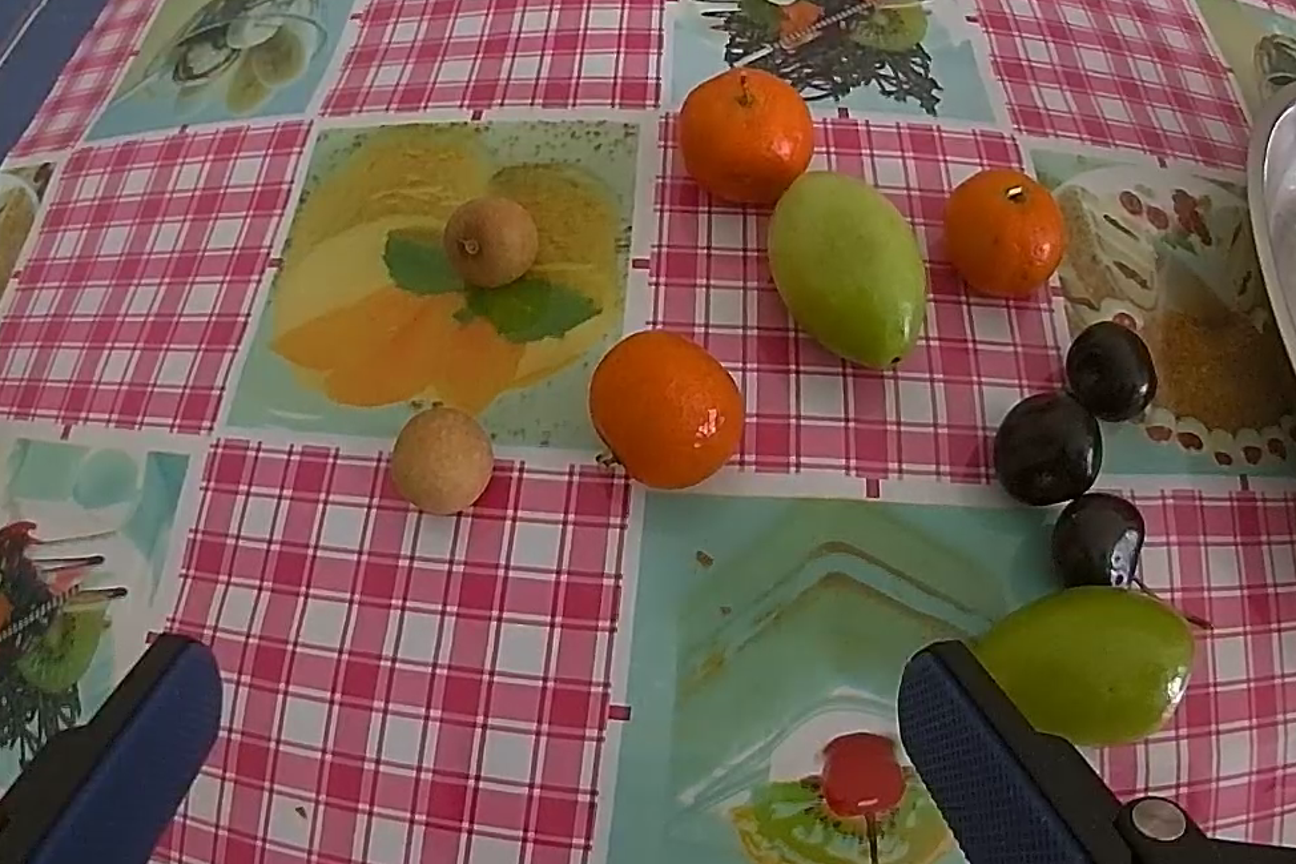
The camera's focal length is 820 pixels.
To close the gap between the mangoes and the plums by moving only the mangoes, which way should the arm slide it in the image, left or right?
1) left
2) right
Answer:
2) right
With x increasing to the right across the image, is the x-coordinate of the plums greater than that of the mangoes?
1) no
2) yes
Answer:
2) yes
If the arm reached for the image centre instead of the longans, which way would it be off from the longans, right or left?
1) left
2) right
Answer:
2) right
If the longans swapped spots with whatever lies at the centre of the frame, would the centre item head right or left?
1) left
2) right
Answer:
1) left
